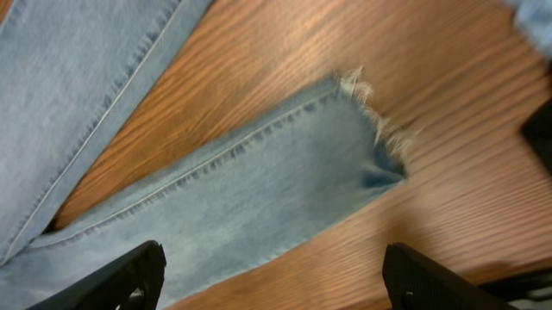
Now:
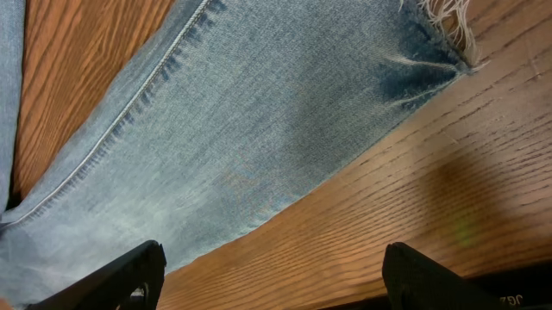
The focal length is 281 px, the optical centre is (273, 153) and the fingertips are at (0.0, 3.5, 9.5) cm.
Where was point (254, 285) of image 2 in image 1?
out of view
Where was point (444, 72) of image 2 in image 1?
[395, 178]
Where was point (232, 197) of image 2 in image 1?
[256, 237]
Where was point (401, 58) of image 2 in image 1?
[374, 167]
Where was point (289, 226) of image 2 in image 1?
[292, 262]
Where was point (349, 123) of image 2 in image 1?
[343, 198]
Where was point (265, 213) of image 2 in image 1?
[280, 249]
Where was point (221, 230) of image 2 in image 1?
[241, 261]
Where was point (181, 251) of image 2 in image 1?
[202, 279]
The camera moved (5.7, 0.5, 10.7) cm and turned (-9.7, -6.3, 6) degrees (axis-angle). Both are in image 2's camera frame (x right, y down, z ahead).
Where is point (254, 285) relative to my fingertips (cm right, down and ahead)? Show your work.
In image 1: out of view, so can't triangulate
Depth ≈ 29.1 cm
Right of the camera = (x - centre x) · depth / focal length = (254 - 273) · 29.1 / 281 = -2.0 cm
Down from the camera = (y - centre y) · depth / focal length = (285 - 153) · 29.1 / 281 = 13.7 cm
From the fingertips = (right, down, depth) - fingertips = (-2.0, 13.7, 29.1) - (0.0, 3.5, 9.5) = (-2.0, 10.2, 19.6) cm
Between the fingers? no
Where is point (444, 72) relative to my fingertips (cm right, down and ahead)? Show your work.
In image 1: (395, 178)
Lens distortion: small
Corrected for the turn = (395, 178) rotated by (9.7, 6.3, -6) degrees = (434, 115)
Parallax in y = 115 - 72 = 43 px
Pixels from centre = 115 - 153 = -38 px
Depth = (focal length · move down - pixels from centre · move ahead) / parallax = (281 · 0.5 - (-38) · 10.7) / 43 = (140.5 - (-406.6)) / 43 = 547.1 / 43 = 12.7 cm
Right of the camera = (x - centre x) · depth / focal length = (444 - 273) · 12.7 / 281 = 7.7 cm
Down from the camera = (y - centre y) · depth / focal length = (72 - 153) · 12.7 / 281 = -3.7 cm
From the fingertips = (right, down, depth) - fingertips = (7.7, -3.7, 12.7) - (0.0, 3.5, 9.5) = (7.7, -7.2, 3.2) cm
Between the fingers? no
